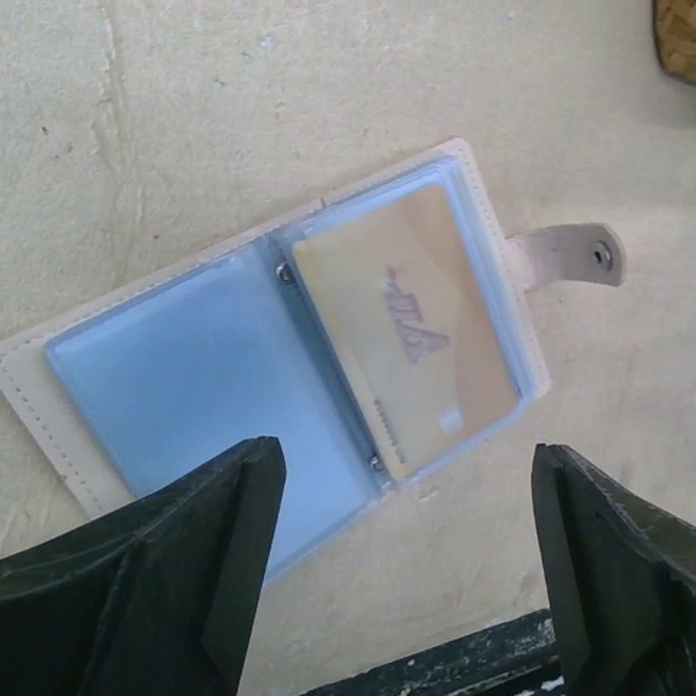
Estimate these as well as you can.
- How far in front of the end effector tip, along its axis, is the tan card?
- 62 millimeters
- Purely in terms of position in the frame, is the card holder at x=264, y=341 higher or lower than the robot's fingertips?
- higher
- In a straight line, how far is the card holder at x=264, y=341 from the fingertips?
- 66 millimeters
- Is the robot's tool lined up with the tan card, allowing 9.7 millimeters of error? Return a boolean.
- false
